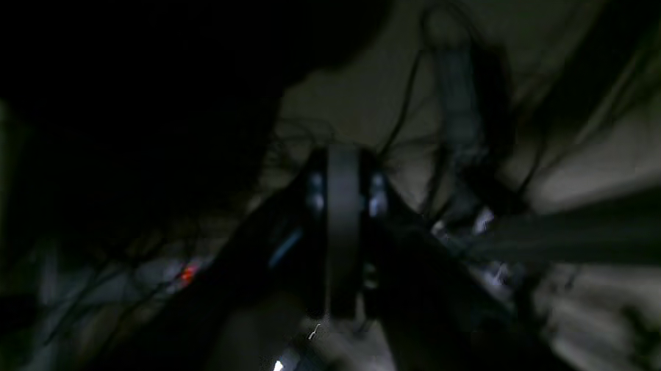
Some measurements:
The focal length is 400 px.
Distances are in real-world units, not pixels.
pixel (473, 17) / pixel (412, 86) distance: 0.147 m
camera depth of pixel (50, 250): 0.736 m
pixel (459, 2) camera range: 0.636 m
